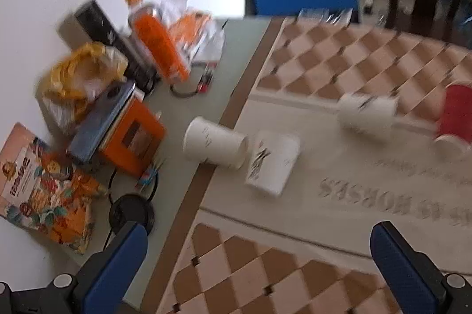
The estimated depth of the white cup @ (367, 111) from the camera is 15.2in.
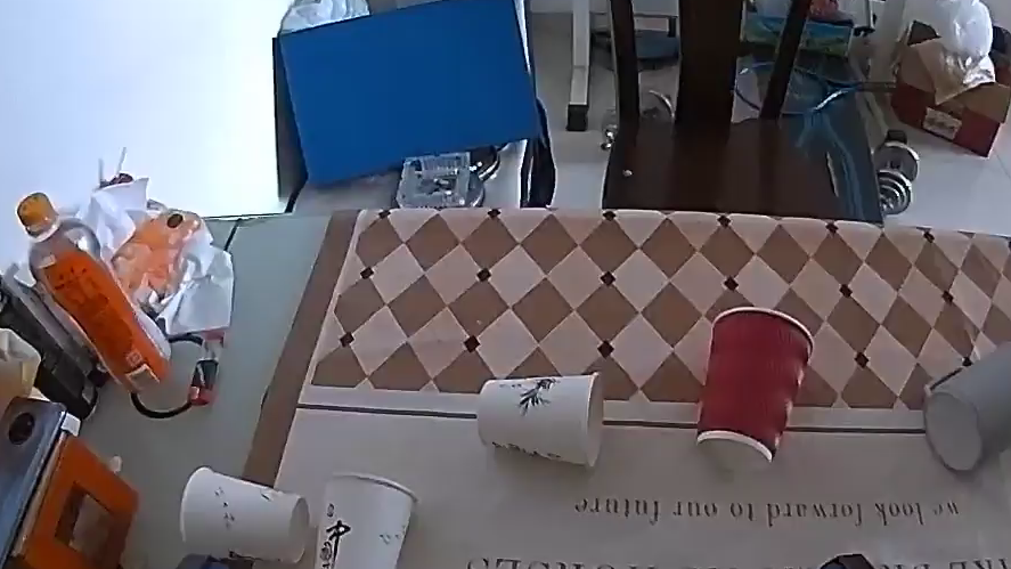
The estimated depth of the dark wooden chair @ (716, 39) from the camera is 47.9in.
